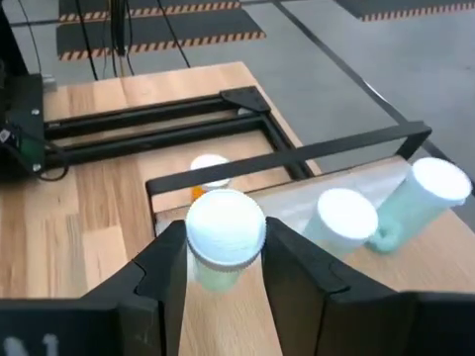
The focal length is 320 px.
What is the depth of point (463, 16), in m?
2.60
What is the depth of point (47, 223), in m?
0.36
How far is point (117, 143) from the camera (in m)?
0.42
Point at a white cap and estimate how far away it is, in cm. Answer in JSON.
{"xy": [224, 217], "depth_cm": 9.9}
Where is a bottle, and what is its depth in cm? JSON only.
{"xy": [340, 226], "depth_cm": 13.4}
